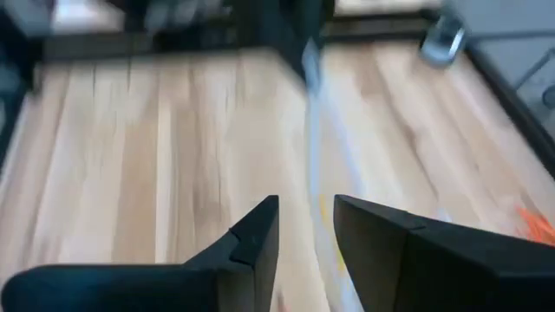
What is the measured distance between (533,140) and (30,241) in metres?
0.671

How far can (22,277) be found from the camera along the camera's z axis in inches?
1.36

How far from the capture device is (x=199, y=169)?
36.3cm

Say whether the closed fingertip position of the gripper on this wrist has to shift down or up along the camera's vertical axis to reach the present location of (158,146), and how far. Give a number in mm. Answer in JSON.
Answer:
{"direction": "up", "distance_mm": 34}

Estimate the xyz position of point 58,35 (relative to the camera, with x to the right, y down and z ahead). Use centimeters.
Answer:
(-35.1, -19.5, 44.3)

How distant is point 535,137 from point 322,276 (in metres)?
0.384

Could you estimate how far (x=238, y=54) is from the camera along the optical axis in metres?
0.475

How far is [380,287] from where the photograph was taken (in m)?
0.069

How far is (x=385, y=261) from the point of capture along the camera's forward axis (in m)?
0.068

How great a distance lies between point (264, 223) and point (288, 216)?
0.268 metres

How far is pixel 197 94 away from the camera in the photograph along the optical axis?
42.6 centimetres

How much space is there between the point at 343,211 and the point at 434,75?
1.600 ft

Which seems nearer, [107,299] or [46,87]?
[107,299]

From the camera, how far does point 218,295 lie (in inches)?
1.38

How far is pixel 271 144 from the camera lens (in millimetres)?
389

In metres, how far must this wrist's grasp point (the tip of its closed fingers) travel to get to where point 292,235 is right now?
0.231

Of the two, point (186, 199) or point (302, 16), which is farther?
point (186, 199)

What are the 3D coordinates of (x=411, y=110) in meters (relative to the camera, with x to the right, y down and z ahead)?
(0.208, -0.073, 0.438)

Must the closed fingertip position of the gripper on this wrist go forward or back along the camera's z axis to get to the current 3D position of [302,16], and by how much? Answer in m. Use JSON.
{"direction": "forward", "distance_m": 0.043}

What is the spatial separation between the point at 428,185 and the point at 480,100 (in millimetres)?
204

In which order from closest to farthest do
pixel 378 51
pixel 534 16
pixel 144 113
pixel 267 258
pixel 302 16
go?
pixel 267 258 < pixel 302 16 < pixel 144 113 < pixel 378 51 < pixel 534 16

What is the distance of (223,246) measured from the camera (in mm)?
64

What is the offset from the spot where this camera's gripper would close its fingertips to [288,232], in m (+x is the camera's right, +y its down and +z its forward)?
(0.001, 0.070, 0.221)

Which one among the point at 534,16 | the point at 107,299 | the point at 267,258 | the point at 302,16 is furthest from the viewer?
the point at 534,16

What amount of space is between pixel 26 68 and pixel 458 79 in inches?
27.25

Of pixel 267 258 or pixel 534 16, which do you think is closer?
pixel 267 258

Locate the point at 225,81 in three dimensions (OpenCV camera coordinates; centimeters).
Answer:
(-8.5, -11.9, 44.1)
